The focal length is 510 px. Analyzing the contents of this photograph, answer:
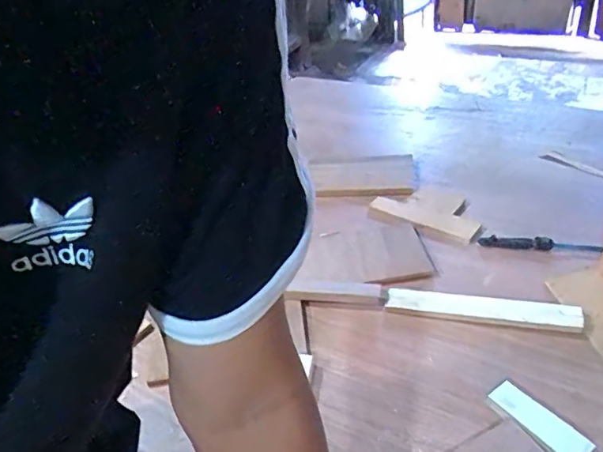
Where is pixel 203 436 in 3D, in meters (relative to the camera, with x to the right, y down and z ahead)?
(-0.057, 0.123, 0.300)

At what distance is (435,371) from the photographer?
639 mm

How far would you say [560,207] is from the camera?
2.840 ft

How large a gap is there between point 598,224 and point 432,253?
284mm

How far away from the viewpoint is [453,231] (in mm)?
849

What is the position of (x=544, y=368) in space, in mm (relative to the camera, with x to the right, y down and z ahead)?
(305, 179, 618)

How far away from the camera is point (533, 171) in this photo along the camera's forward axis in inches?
38.16

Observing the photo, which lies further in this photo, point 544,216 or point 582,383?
point 544,216

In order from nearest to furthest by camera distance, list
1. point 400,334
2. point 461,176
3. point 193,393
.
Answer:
point 193,393, point 400,334, point 461,176

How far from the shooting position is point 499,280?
29.26 inches

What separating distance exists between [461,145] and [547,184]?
0.753 feet

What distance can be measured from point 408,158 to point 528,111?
339 mm

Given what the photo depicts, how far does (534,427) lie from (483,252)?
31.7 centimetres

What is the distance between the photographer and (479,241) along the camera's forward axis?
0.820 metres

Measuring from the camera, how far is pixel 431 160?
3.532ft

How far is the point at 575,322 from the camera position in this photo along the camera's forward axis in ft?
2.133

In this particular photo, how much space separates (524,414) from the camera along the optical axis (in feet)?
1.827

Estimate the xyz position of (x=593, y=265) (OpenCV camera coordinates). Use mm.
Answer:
(440, 59, 737)

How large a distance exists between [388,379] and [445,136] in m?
0.680

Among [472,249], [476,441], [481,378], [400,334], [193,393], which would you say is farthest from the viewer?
[472,249]

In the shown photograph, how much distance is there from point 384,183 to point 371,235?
19.4 centimetres

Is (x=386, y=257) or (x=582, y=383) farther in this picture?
(x=386, y=257)

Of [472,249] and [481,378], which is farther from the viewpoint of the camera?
[472,249]
